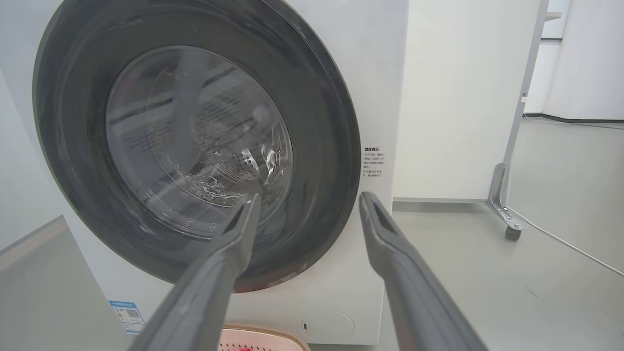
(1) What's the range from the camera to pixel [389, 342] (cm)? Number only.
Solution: 55.4
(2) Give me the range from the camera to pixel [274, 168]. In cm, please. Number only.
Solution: 41.7
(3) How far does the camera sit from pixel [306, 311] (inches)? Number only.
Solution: 19.4
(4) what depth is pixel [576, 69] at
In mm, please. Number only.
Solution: 2353
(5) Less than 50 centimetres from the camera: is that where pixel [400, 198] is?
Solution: No
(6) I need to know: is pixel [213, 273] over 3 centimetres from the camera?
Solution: Yes
